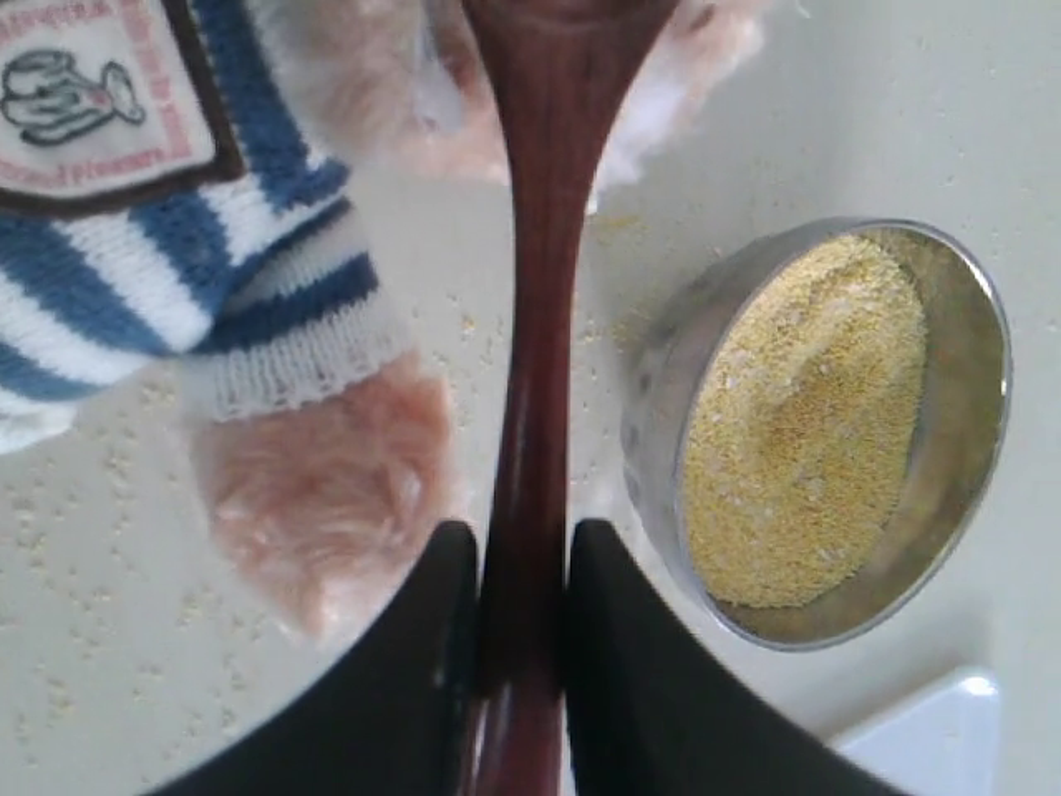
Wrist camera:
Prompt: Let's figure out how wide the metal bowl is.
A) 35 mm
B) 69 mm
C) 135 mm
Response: C) 135 mm

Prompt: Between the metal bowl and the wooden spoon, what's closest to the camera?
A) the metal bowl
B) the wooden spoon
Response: B) the wooden spoon

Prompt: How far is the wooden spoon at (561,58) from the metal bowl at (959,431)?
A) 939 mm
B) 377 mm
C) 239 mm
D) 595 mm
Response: C) 239 mm

